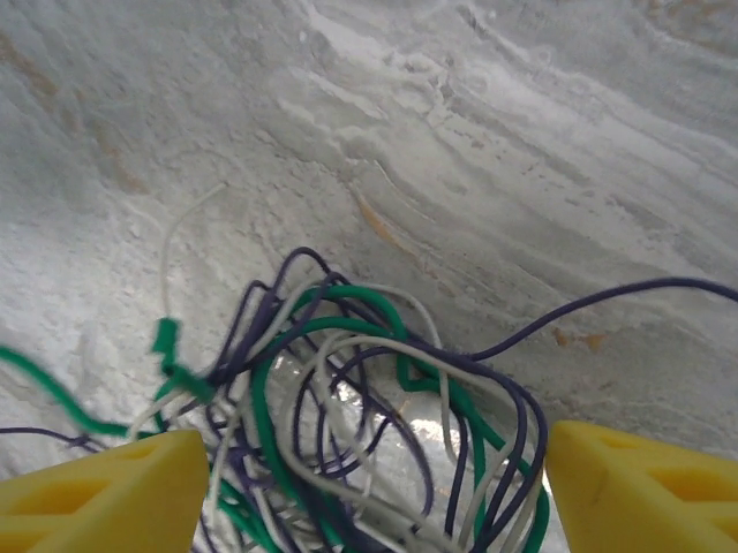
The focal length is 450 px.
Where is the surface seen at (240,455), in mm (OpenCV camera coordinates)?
(-38, 53, 132)

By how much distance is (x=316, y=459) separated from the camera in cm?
13.9

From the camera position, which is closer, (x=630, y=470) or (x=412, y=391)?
(x=630, y=470)

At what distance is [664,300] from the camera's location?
106 mm

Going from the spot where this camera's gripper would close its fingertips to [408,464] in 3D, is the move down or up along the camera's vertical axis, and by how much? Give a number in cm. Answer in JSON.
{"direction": "down", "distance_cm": 1.9}

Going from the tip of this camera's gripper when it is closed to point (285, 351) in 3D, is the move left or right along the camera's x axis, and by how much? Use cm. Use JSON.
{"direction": "left", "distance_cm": 2.8}

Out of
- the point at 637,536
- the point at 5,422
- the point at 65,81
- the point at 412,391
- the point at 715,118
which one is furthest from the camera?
the point at 5,422

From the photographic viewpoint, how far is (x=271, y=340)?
12.5cm

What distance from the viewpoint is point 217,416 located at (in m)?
0.14

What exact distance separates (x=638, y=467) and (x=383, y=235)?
8.0 centimetres

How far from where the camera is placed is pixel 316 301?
128 millimetres

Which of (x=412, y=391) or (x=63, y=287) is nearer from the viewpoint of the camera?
(x=412, y=391)

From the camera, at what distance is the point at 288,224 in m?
0.14

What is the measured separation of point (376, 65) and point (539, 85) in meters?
0.04

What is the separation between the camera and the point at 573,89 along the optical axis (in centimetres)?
10.9

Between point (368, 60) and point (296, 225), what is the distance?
5.1 centimetres

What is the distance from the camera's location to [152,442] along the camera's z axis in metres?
0.08

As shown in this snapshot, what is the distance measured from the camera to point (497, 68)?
0.373ft

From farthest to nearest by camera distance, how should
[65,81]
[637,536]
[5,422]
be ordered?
[5,422], [65,81], [637,536]

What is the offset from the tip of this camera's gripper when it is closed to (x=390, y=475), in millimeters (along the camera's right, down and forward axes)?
(5, 23, 40)

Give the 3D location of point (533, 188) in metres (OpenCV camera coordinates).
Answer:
(0.041, -0.022, 0.113)

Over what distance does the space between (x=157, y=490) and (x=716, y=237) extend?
0.409ft

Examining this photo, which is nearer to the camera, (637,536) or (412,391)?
(637,536)

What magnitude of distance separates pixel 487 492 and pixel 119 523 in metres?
0.10

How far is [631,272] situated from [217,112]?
0.415 ft

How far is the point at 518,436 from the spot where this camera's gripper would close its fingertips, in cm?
4.2

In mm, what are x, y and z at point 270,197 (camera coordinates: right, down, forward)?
(-31, -24, 137)
